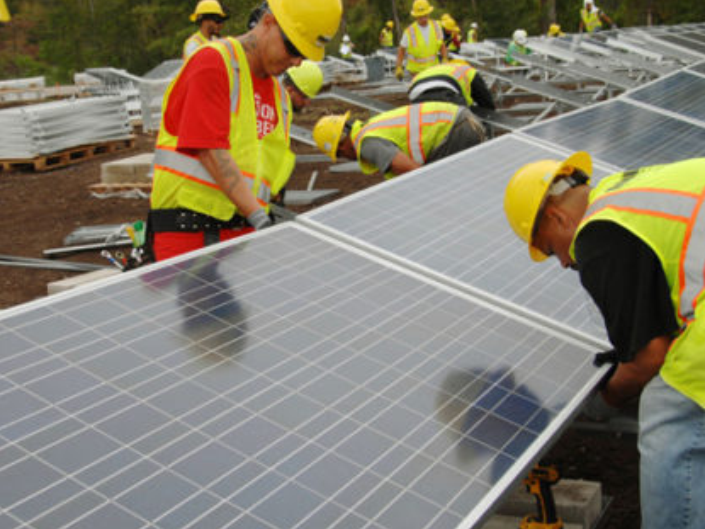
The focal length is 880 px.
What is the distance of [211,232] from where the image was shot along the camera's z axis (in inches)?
171

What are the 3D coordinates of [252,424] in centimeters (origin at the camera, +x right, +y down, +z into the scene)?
(-27, 43, 239)

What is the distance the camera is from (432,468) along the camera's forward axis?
2.41 meters

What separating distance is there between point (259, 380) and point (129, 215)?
9.42 meters

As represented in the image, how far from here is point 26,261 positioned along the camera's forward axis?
9.35 m

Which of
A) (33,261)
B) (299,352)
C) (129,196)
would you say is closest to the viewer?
(299,352)

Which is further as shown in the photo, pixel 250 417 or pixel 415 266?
pixel 415 266

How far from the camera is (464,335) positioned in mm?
3225

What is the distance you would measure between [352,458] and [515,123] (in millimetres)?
5807

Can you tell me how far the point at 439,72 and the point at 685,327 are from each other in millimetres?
4491

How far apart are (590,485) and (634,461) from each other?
84 cm

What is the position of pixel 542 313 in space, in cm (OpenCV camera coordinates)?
(75, 19, 360)

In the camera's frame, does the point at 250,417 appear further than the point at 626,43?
No

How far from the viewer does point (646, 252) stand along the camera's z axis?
112 inches

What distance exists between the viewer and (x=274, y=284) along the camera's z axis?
128 inches

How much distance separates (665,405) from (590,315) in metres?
0.74

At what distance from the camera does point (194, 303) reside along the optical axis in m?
2.98

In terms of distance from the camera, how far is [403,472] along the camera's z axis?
2356mm

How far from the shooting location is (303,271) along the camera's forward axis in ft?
11.3

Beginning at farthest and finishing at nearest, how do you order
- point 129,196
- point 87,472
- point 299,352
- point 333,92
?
point 129,196 > point 333,92 > point 299,352 > point 87,472

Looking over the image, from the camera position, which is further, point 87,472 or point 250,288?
point 250,288

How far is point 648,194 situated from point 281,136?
2.13 meters

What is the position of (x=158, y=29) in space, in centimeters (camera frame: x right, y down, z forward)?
(-1040, -1260, 4652)
